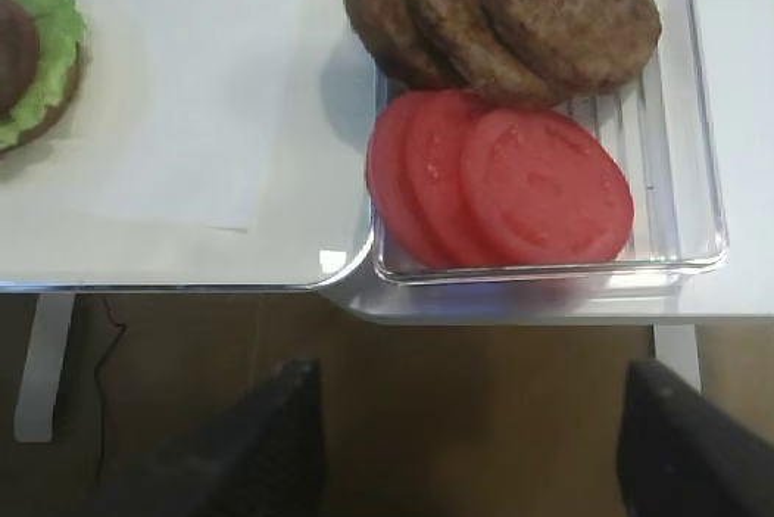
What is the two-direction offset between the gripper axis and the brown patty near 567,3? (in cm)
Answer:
4.1 cm to the right, then 5.9 cm up.
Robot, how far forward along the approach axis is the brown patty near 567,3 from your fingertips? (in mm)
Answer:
219 mm.
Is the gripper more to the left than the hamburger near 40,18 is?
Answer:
No.
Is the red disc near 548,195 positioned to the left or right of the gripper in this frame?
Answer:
Right.
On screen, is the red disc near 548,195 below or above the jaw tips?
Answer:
Above.
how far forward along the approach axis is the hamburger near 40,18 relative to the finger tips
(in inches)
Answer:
10.3 in.
